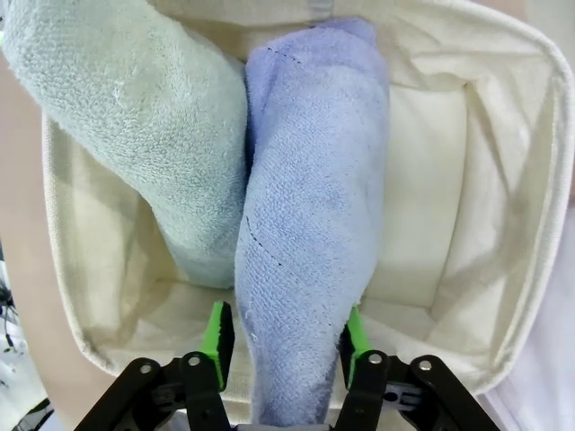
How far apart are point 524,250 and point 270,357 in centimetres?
17.1

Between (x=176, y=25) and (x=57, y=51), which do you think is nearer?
(x=57, y=51)

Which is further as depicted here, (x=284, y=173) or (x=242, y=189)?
(x=242, y=189)

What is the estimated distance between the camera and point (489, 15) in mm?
111

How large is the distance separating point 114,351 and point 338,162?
17.9cm

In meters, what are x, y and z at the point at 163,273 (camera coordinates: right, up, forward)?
(-0.112, -0.047, 0.278)

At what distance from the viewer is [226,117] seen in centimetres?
15.6

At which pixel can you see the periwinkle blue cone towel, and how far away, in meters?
(310,224), 0.125 meters

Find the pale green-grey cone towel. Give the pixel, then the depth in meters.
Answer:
(136, 125), 0.109 meters

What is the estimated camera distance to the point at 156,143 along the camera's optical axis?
4.76 inches

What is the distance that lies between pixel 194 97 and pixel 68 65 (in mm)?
61

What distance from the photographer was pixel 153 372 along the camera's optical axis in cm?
8.9

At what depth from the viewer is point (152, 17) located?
0.11 meters

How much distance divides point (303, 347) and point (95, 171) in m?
0.15

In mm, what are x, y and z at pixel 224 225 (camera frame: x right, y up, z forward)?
(-37, -2, 187)

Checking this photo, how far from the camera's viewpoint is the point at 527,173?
0.17 m

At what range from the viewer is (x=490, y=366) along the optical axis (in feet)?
0.56

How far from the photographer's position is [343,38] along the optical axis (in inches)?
5.94

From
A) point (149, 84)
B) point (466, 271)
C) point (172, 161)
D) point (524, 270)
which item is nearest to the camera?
point (149, 84)
